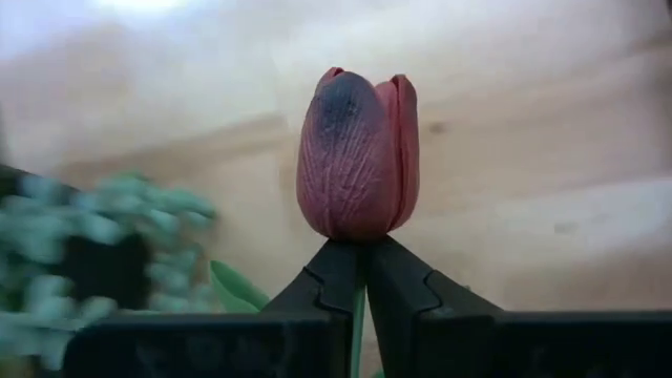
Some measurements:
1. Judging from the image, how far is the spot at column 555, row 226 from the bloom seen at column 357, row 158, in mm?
Around 85 mm.
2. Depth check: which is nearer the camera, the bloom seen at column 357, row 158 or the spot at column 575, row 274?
The bloom seen at column 357, row 158.
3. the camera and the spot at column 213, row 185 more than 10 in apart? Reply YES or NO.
NO
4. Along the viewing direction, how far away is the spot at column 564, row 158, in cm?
About 12.4 cm.
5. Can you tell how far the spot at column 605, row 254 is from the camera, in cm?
Looks like 11.9 cm.
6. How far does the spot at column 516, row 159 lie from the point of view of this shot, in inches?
Roughly 5.1 in from the viewpoint.
